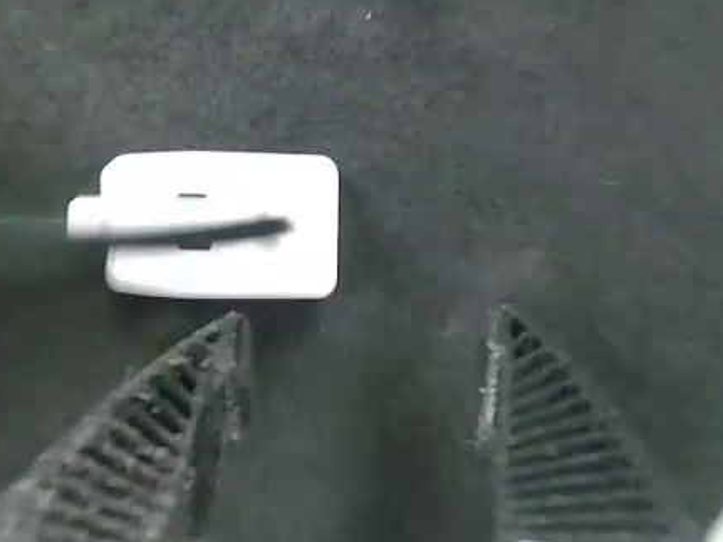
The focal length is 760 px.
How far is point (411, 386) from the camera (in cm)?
18.5
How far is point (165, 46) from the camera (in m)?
0.178
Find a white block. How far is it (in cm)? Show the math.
Location: (249, 271)
Endpoints: (67, 225), (338, 225)
Size in the image = 338 - 67 = 271 px
Physical size ≈ 5.8 cm
Distance from the camera = focal length × physical size / size in the image = 760 × 5.8 / 271 = 16.3 cm
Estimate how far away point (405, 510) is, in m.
0.185
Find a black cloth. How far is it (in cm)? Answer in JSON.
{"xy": [598, 69], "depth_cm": 19.1}
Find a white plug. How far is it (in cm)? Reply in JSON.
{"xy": [222, 227], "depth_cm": 16.4}
